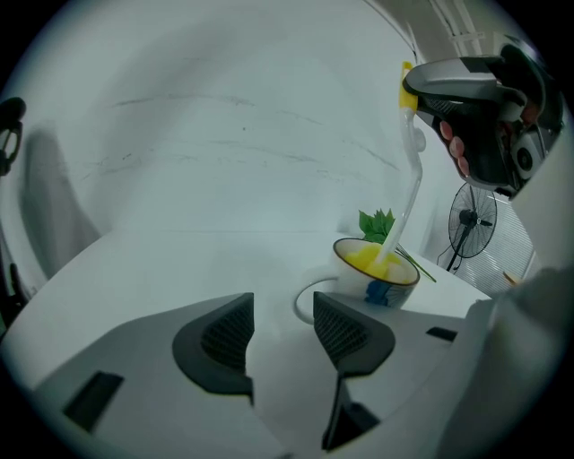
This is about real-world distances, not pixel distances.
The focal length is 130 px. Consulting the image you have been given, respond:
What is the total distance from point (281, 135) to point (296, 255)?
0.29 m

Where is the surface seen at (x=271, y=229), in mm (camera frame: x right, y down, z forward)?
(-47, 4, 375)

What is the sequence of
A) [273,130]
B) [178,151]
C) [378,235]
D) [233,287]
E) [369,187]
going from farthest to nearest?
[369,187] > [378,235] > [273,130] > [178,151] > [233,287]

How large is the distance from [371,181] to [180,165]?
0.61 meters

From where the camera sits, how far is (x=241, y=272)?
23.3cm

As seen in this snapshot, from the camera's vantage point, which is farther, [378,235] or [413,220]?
[413,220]

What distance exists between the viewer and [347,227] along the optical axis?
0.49 meters

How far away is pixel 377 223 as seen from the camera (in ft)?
1.28

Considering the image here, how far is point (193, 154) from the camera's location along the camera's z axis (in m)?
0.24

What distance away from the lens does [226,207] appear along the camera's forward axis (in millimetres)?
310

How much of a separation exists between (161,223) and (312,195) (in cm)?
40.7

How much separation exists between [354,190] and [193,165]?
48.7cm

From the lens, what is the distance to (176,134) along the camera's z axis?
0.685 ft

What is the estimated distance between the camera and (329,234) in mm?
446

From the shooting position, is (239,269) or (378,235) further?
(378,235)

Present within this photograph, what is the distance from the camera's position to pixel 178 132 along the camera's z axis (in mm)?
210

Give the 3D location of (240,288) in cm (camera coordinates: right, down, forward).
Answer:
(-7.6, 9.7, 20.0)
